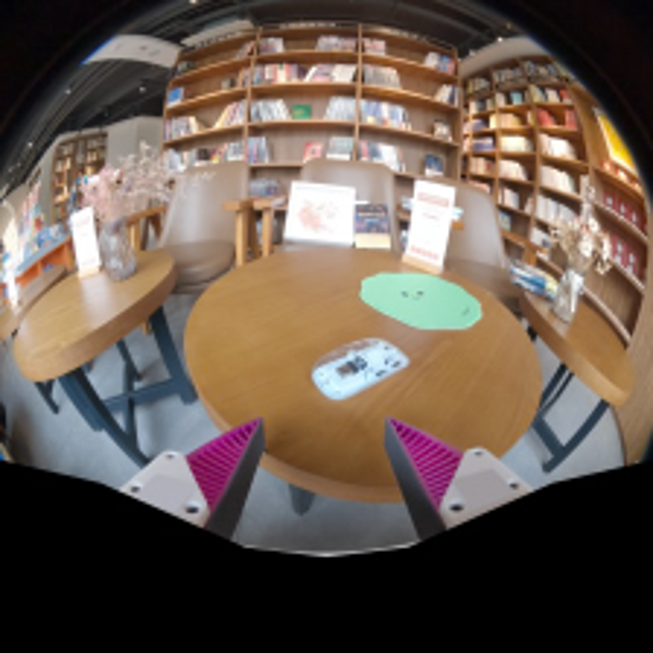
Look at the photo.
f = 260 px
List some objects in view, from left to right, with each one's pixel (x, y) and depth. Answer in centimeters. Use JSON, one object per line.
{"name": "brown leather chair", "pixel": [199, 223], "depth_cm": 108.7}
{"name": "book", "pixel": [298, 112], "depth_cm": 156.2}
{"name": "book", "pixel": [313, 150], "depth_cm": 183.1}
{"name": "white sign", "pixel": [322, 214], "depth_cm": 104.5}
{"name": "book", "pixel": [371, 228], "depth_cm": 104.0}
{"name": "brown leather chair", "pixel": [371, 182], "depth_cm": 107.0}
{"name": "green placemat", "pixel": [421, 301], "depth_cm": 43.9}
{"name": "white sign", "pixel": [432, 205], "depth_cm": 51.5}
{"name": "book", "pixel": [432, 164], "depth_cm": 172.3}
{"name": "book", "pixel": [441, 129], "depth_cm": 148.1}

